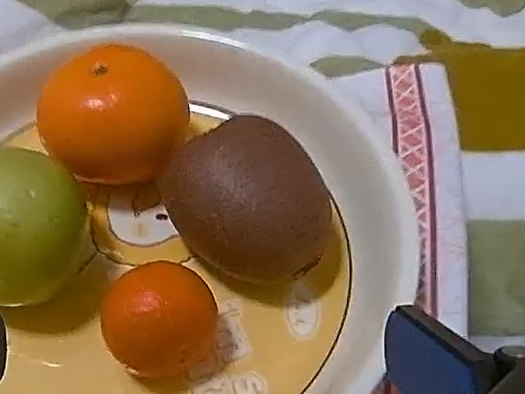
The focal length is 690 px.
### Suppose the smooth green apple leans over sideways onto the fuzzy brown oval kiwi. Which side of the smooth green apple should be propped, left or right, camera's view?
right

### Tearing strips off a print of this image starting at its bottom, which of the small mandarin near (161, 319) or the fuzzy brown oval kiwi is torn away first?
the small mandarin

### Starting your eye at the small mandarin near (161, 319) in the image and moving it to the fuzzy brown oval kiwi, does your gaze move right or left?
right

### Swinging the camera left or right would put the smooth green apple closer to the centre of view. Which is it?
left

